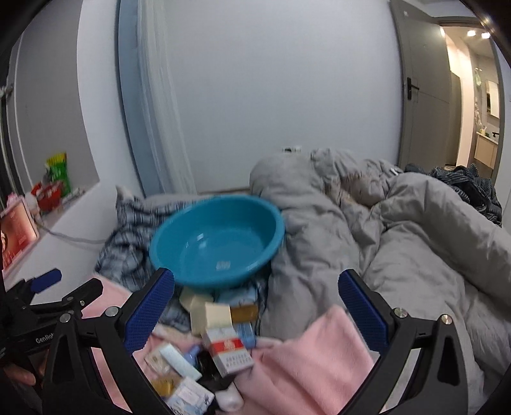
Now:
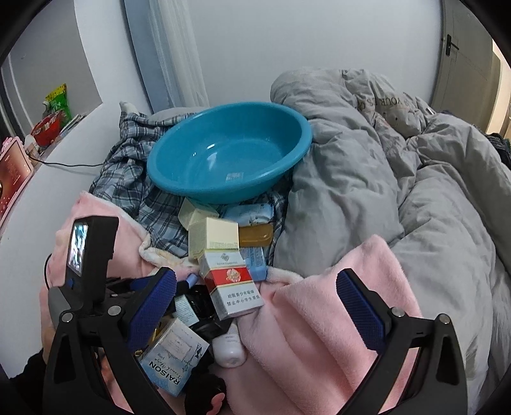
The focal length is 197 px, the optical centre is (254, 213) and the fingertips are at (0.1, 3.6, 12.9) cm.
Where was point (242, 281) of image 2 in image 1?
[236, 348]
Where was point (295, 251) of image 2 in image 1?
[276, 323]
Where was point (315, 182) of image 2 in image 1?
[288, 269]
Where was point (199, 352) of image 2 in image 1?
[207, 400]
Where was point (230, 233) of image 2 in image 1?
[224, 314]
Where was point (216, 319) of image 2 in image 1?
[218, 377]
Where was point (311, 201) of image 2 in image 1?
[285, 285]
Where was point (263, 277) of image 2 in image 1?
[252, 345]
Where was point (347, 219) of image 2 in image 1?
[313, 296]
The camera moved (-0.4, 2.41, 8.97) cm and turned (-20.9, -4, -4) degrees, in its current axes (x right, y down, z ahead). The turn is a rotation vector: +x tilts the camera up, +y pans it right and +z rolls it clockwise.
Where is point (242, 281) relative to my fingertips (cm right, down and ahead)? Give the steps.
In image 1: (236, 348)
Lens distortion: too large to triangulate
Depth ≈ 22.8 cm
Right of the camera ≈ -1.5 cm
Down from the camera ≈ 8.3 cm
Offset = (right, down, depth) - fingertips = (-1.5, 8.3, 22.8) - (0.1, 3.6, 12.9) = (-1.6, 4.7, 9.9) cm
Between the fingers? no
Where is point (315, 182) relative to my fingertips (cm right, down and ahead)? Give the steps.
In image 1: (288, 269)
Lens distortion: too large to triangulate
Depth ≈ 28.8 cm
Right of the camera ≈ 9.3 cm
Down from the camera ≈ -4.8 cm
Offset = (right, down, depth) - fingertips = (9.3, -4.8, 28.8) - (0.1, 3.6, 12.9) = (9.2, -8.4, 15.9) cm
Between the fingers? no
